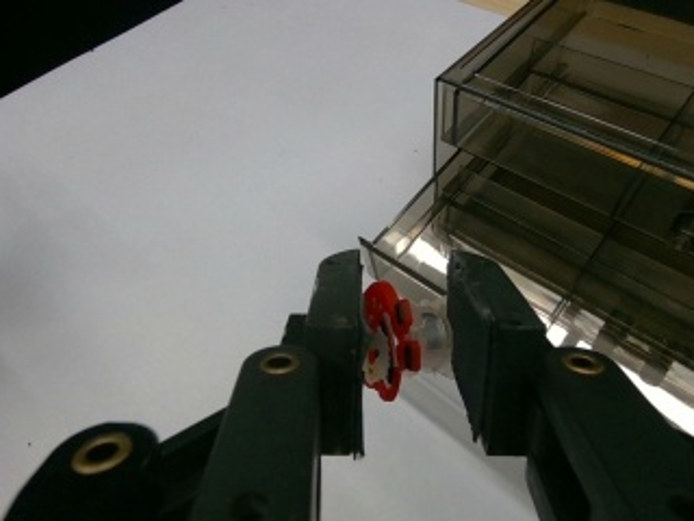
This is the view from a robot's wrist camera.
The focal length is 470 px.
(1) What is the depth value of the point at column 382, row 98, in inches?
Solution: 13.7
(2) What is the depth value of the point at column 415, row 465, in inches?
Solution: 8.0
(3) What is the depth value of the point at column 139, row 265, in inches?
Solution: 11.3
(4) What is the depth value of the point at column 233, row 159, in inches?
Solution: 13.0
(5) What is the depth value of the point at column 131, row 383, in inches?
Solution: 9.6
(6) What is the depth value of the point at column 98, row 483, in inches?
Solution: 2.2
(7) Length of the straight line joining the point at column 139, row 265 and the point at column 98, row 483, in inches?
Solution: 9.9
